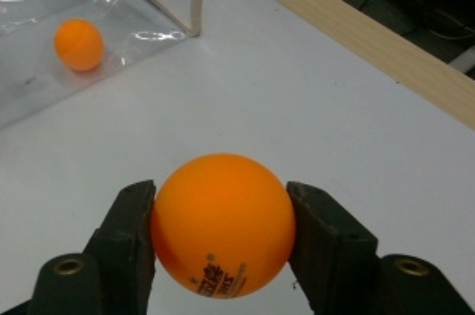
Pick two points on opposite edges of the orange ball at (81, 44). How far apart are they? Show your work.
Physical size ~ 3.9 cm
Edges: (54, 44), (103, 44)
Size in the image = 103 - 54 = 49 px
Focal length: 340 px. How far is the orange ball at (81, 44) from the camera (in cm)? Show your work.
Depth = focal length * physical size / size in the image = 340 * 3.9 / 49 = 27.1 cm
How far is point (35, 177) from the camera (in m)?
0.247
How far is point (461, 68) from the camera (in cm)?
124.1
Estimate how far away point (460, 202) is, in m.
0.253
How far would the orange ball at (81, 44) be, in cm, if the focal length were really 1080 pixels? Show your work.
Depth = focal length * physical size / size in the image = 1080 * 3.9 / 49 = 86.0 cm
